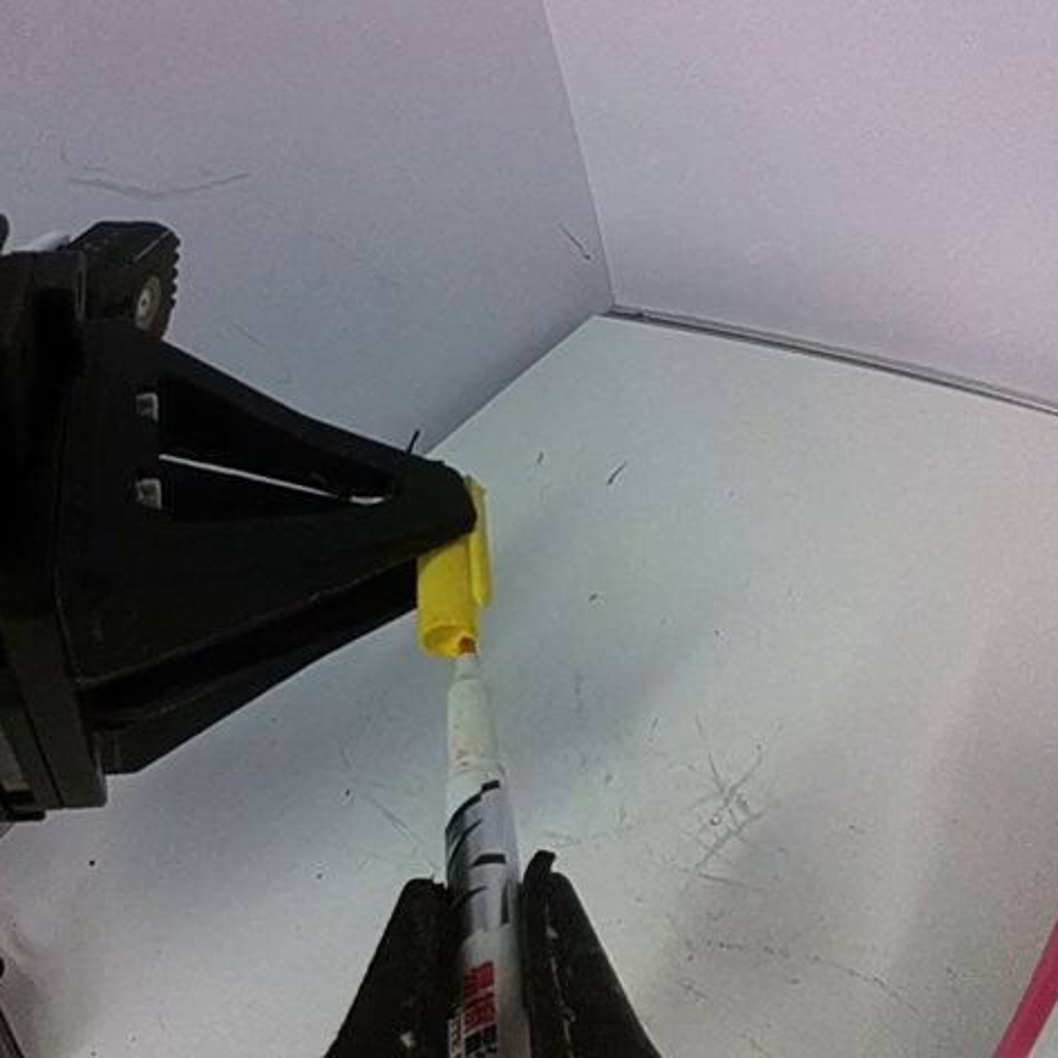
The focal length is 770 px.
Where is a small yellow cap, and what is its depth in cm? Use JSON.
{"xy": [450, 600], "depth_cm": 14.7}
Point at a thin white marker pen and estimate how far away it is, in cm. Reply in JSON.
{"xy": [477, 813], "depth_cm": 10.2}
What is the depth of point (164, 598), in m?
0.103
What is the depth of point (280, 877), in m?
0.357
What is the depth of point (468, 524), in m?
0.154
